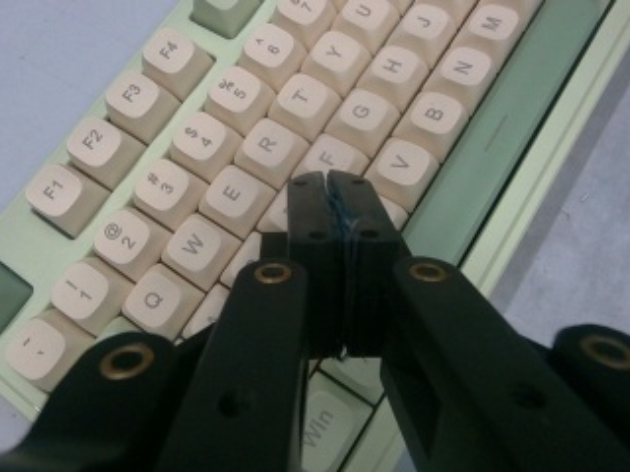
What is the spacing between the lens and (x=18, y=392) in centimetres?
11.8

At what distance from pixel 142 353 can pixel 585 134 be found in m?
0.158

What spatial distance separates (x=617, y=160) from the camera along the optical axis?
0.147 metres

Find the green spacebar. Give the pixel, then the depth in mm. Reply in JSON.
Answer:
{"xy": [503, 128], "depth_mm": 125}

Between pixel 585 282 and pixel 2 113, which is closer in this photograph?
pixel 585 282

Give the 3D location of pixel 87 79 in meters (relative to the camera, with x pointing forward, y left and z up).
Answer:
(0.188, 0.102, 0.070)

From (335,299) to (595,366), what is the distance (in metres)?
0.046

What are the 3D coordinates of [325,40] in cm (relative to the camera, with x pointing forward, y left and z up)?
(13.8, -0.3, 6.3)

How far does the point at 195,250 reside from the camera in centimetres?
12.1

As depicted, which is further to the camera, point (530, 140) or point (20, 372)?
point (530, 140)

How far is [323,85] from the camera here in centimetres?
13.4

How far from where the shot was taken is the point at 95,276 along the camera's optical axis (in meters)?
0.119

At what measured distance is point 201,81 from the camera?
0.143m

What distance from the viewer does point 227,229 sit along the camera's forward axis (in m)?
0.126

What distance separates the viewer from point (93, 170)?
12.9 centimetres

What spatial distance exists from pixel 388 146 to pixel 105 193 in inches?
3.50

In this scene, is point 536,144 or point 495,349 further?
point 536,144

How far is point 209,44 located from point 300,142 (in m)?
0.053
